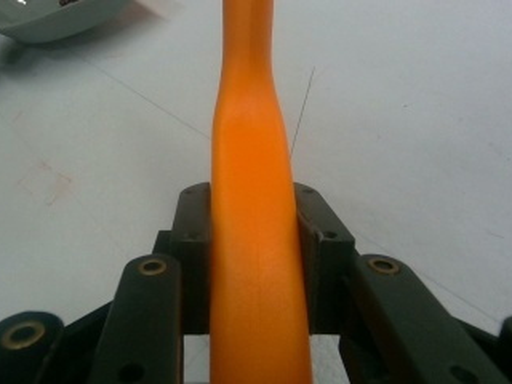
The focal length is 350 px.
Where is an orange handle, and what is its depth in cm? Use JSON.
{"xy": [260, 320], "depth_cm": 7.5}
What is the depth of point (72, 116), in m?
0.289
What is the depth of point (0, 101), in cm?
32.7
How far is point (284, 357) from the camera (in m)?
0.072
